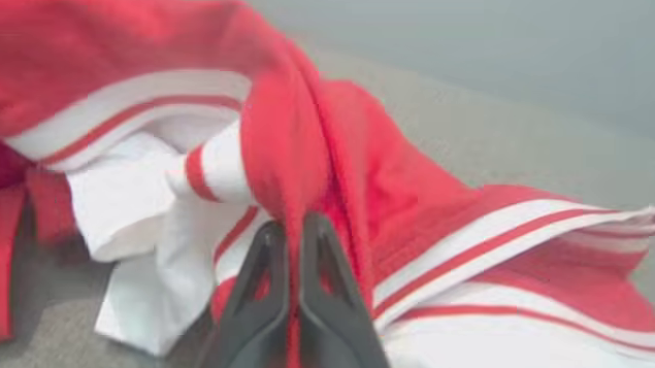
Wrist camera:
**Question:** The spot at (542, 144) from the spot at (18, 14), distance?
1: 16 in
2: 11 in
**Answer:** 2

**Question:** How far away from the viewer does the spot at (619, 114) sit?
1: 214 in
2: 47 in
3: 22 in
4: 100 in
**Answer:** 3

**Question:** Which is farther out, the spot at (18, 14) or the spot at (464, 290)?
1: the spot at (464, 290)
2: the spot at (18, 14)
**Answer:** 1

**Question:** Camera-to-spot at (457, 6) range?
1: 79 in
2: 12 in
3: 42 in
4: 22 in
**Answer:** 4

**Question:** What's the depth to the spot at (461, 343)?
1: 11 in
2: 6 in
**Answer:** 2

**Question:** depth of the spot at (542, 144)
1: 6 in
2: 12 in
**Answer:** 2

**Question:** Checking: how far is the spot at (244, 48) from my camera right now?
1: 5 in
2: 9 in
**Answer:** 1

